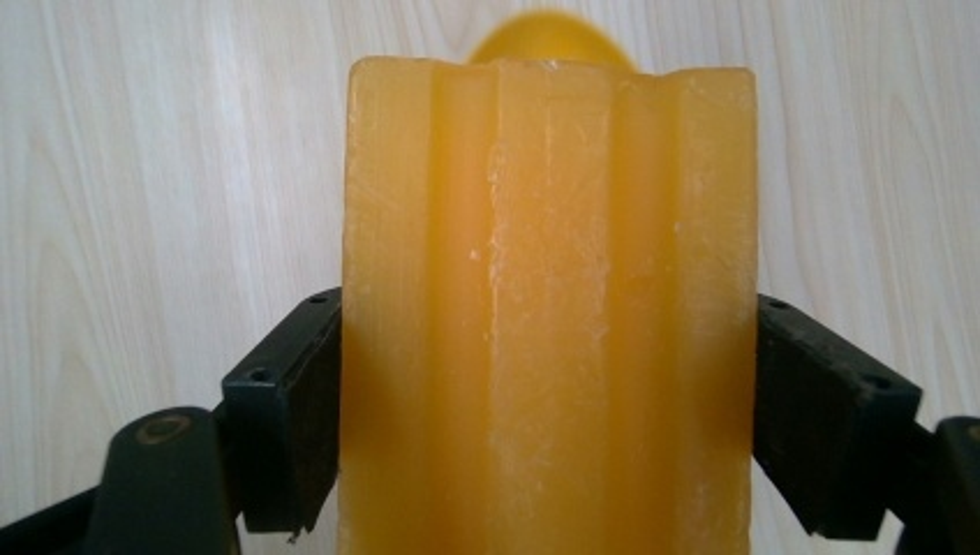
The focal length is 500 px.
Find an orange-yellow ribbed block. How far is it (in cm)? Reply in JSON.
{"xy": [548, 227], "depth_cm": 7.7}
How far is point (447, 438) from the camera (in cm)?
7.9
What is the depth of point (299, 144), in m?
0.200
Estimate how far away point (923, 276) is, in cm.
21.5
